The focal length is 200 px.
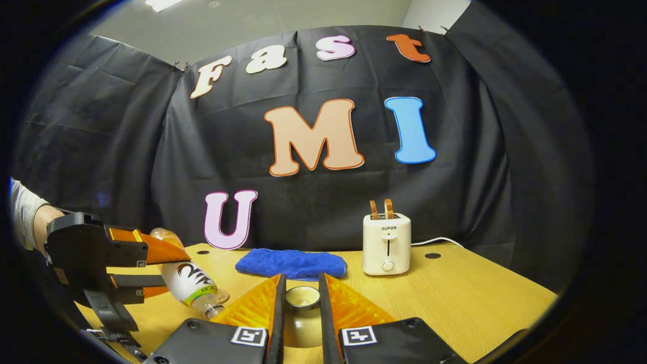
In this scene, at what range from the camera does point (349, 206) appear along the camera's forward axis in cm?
72.2

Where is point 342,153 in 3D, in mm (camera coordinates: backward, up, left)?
(-726, 119, -72)

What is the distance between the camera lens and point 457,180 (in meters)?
0.61

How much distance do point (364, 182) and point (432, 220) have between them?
30.6cm

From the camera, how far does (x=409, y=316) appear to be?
239mm

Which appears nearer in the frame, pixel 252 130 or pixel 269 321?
pixel 269 321

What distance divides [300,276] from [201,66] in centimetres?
167.5

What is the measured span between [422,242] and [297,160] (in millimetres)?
607

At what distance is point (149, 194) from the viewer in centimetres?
83.7

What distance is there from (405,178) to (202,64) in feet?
5.36

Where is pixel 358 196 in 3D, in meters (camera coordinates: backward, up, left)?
(-0.712, -0.060, -0.131)

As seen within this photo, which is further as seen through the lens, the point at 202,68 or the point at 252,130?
the point at 202,68

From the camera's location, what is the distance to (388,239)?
1.399ft

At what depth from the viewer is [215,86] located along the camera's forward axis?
929 millimetres

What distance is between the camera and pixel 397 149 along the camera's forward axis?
0.69 metres

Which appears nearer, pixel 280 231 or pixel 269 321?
pixel 269 321

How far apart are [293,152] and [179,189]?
0.69 metres

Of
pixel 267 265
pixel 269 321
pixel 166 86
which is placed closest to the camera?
pixel 269 321

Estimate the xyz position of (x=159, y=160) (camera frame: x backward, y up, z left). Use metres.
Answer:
(-0.867, 0.164, 0.980)

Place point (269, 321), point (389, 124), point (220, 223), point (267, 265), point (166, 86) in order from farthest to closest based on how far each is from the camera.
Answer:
point (166, 86), point (220, 223), point (389, 124), point (267, 265), point (269, 321)

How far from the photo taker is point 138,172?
29.71 inches

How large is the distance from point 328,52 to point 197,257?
4.190 feet

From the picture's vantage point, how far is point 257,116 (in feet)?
2.68
